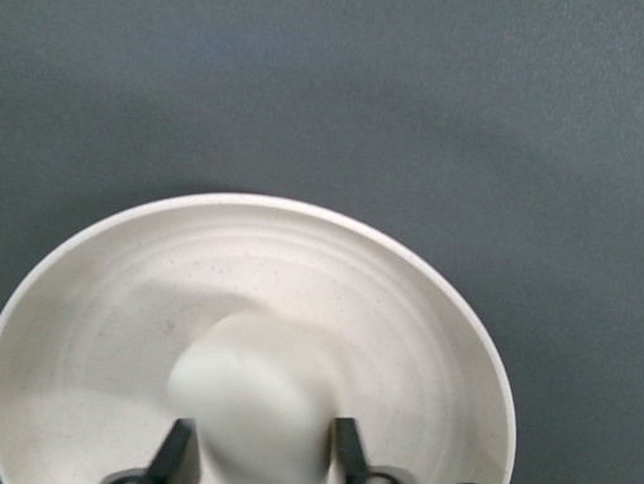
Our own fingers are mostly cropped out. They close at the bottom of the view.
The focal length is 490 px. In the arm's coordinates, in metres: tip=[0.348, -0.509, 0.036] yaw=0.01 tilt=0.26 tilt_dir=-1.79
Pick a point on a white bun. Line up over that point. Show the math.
White bun: at (251, 395)
Where the gripper would land: (267, 462)
Gap right in the picture ≈ -0.006 m
Gap up in the picture ≈ 0.021 m
Picture right, in the arm's axes = (cos(yaw), sin(yaw)) = (cos(0.01), sin(0.01)) = (1.000, 0.010)
Picture up, in the arm's axes = (-sin(yaw), cos(yaw)) = (-0.010, 1.000)
Move = gap right * picture right + gap up * picture up = -0.006 * (1.000, 0.010) + 0.021 * (-0.010, 1.000) = (-0.006, 0.021) m
Goal = tip + move = (0.348, -0.509) + (-0.006, 0.021) = (0.342, -0.488) m
Distance to move = sqrt((-0.006)^2 + 0.021^2) = 0.022 m
Lined up already (within 0.02 m)? 0.022 >= 0.02, so no
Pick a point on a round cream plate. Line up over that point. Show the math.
Round cream plate: at (90, 312)
Where the gripper would land: (267, 462)
Gap right in the picture ≈ -0.068 m
Gap up in the picture ≈ 0.044 m
Picture right, in the arm's axes = (cos(yaw), sin(yaw)) = (cos(0.01), sin(0.01)) = (1.000, 0.010)
Picture up, in the arm's axes = (-sin(yaw), cos(yaw)) = (-0.010, 1.000)
Move = gap right * picture right + gap up * picture up = -0.068 * (1.000, 0.010) + 0.044 * (-0.010, 1.000) = (-0.068, 0.043) m
Goal = tip + move = (0.348, -0.509) + (-0.068, 0.043) = (0.280, -0.466) m
Distance to move = sqrt((-0.068)^2 + 0.043^2) = 0.080 m
Lined up already (within 0.02 m)? 0.080 >= 0.02, so no
